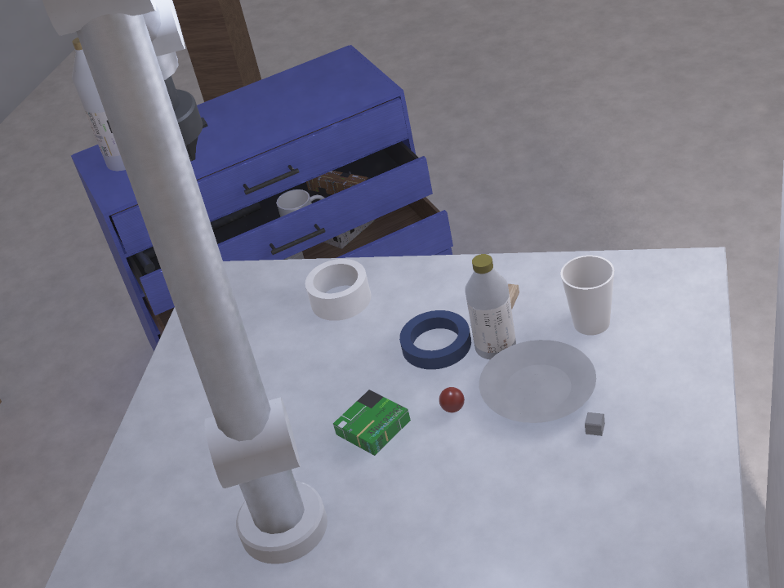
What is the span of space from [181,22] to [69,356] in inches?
39.63

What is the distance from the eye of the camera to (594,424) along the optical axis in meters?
1.600

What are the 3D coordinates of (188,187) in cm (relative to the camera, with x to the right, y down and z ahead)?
(-22.4, -11.7, 126.9)

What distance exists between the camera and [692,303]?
1784 millimetres

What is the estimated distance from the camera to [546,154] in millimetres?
3461

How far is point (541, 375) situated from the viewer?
1.717 m

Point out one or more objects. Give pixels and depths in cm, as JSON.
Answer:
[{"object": "ball", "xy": [452, 399], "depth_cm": 167.1}, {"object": "plate", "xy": [537, 381], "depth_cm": 170.8}]

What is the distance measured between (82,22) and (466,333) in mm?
829

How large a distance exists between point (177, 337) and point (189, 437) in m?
0.241

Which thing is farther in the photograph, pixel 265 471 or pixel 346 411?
pixel 346 411

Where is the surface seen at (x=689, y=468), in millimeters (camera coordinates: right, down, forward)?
(398, 233, 1542)

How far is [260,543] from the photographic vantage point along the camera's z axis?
1.526m

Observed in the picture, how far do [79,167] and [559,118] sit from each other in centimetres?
157.1

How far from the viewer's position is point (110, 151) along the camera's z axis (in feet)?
8.560

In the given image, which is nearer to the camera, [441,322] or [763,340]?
[441,322]

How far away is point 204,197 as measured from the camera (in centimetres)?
259.4

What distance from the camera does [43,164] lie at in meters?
3.940

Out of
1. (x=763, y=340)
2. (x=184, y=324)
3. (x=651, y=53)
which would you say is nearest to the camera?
(x=184, y=324)
